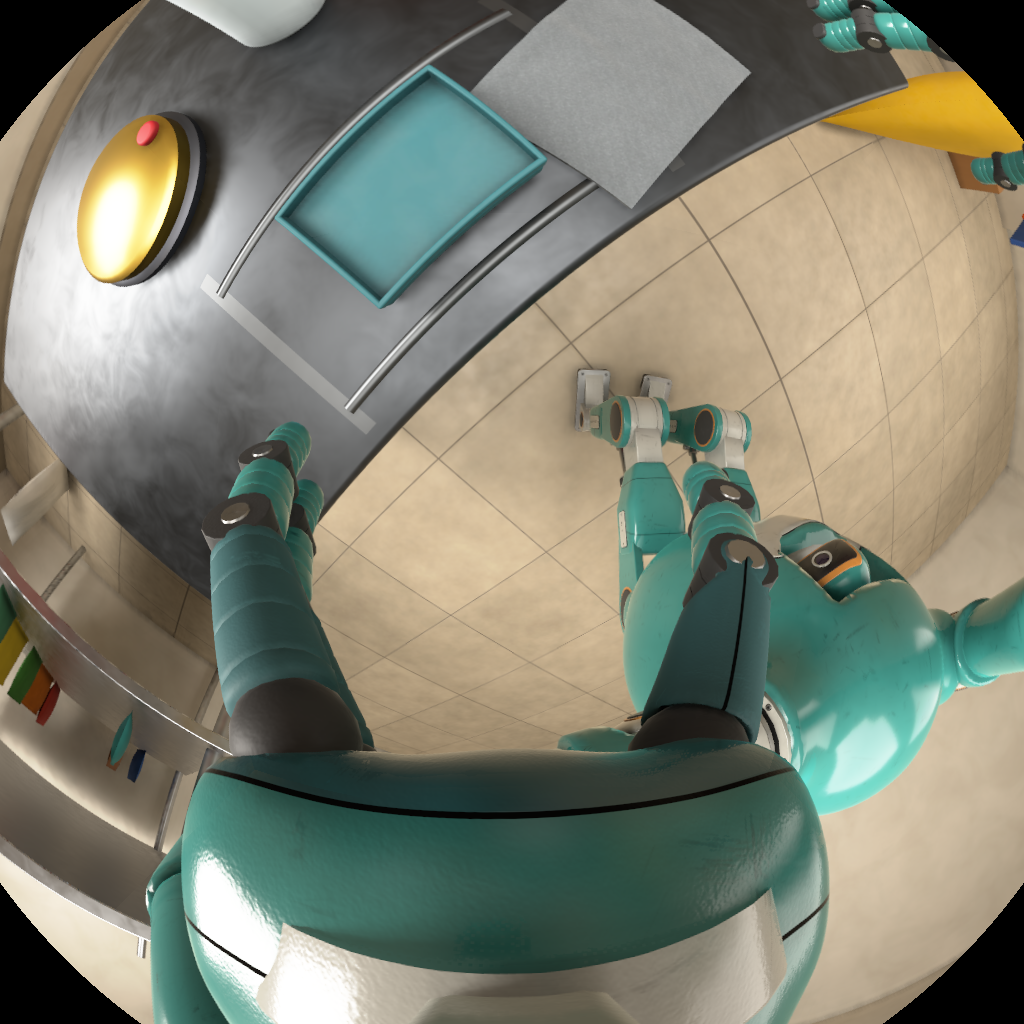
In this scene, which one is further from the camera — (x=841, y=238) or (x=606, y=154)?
(x=841, y=238)

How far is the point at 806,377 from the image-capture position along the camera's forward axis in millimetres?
1040

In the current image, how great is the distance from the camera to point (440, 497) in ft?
4.26

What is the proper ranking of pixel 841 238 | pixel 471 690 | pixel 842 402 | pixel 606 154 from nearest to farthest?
pixel 606 154, pixel 841 238, pixel 842 402, pixel 471 690

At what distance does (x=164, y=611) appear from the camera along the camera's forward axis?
67.51 inches

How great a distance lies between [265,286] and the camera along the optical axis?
0.24 meters

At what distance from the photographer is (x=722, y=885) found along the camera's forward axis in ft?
0.06

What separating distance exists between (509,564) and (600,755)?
1461 mm

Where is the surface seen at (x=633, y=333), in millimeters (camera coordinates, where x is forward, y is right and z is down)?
(991, 355, -521)

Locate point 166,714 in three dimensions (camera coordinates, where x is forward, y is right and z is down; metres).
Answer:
(0.593, -0.894, 0.524)

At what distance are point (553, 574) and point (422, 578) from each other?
1.760ft

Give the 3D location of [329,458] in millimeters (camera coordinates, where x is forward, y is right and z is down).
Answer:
(345, -181, -53)

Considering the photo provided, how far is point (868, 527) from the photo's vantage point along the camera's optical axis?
1.48m

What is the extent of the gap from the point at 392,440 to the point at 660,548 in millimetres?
886

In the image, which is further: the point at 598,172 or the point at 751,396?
the point at 751,396

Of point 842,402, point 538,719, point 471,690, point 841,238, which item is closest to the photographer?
point 841,238

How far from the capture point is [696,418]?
2.487 feet

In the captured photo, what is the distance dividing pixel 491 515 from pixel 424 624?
70.4 cm

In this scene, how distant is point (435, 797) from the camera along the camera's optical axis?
27mm

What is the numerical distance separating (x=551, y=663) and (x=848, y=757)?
1842 mm

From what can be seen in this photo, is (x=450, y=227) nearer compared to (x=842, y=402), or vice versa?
(x=450, y=227)

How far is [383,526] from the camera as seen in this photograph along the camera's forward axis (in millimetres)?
1362

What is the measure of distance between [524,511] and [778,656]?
112.0 cm
